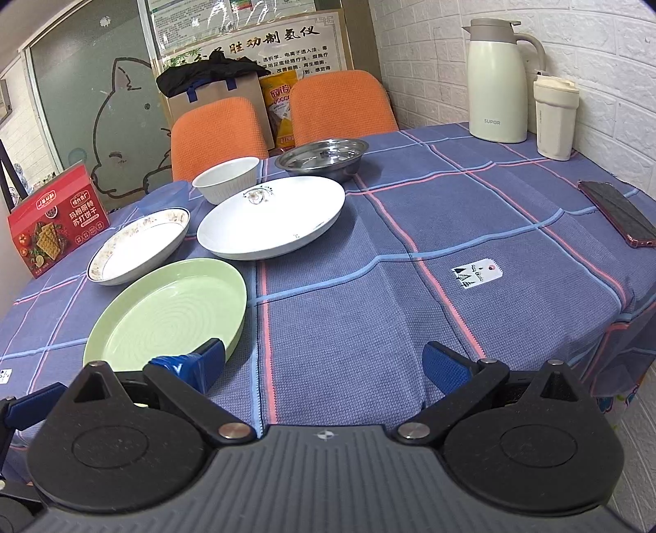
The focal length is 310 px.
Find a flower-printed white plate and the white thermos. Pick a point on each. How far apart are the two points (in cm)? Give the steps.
Flower-printed white plate: pixel (273, 217), depth ≈ 38.1 cm
White thermos: pixel (498, 78), depth ≈ 42.0 cm
Offset in the image plane ≈ 48.1 cm
Depth offset = 42.0 - 38.1 = 3.9 cm
Distance = sqrt(offset in the image plane^2 + depth offset^2) = sqrt(48.1^2 + 3.9^2) = 48.3 cm
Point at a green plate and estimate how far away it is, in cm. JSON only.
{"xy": [168, 312], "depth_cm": 27.2}
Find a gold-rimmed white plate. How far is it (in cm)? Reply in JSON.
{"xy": [140, 244], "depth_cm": 40.2}
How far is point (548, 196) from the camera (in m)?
0.312
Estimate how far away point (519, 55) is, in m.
0.383
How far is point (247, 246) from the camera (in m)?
0.339
